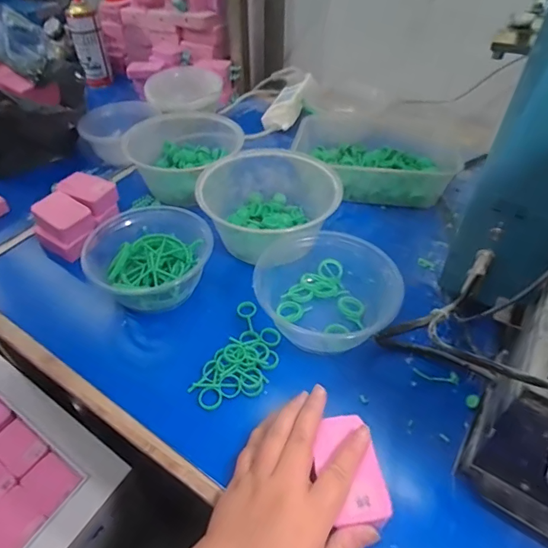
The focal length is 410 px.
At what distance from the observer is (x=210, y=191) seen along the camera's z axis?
51.2 centimetres

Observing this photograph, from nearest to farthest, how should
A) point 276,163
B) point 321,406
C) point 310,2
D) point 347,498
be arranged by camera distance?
point 347,498 < point 321,406 < point 276,163 < point 310,2

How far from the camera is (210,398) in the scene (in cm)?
37.4

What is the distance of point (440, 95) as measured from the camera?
0.76m

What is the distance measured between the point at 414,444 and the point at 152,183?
0.44 meters

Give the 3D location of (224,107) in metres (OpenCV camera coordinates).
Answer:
(-0.103, -0.342, 0.815)

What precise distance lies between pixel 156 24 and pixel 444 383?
2.887 ft

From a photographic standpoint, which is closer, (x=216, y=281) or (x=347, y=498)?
(x=347, y=498)

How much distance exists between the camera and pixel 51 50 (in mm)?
837

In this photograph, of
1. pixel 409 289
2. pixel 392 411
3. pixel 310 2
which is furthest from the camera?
pixel 310 2

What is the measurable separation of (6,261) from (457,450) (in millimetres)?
514

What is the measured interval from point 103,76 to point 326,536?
0.97 meters

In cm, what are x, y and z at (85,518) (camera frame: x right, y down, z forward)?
(-20.2, 25.8, 44.4)

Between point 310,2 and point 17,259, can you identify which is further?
point 310,2

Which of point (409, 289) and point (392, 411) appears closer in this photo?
point (392, 411)

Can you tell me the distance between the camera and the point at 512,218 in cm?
36.8

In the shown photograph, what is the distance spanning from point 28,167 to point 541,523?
2.500 ft

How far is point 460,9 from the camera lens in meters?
0.68

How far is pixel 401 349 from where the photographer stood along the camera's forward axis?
1.366 feet

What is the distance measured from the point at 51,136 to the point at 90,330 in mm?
356

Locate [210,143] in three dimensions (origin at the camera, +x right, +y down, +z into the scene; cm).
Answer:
(-10.3, -21.0, 63.9)

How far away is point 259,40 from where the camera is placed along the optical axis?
0.82 m

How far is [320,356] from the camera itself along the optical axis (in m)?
0.42
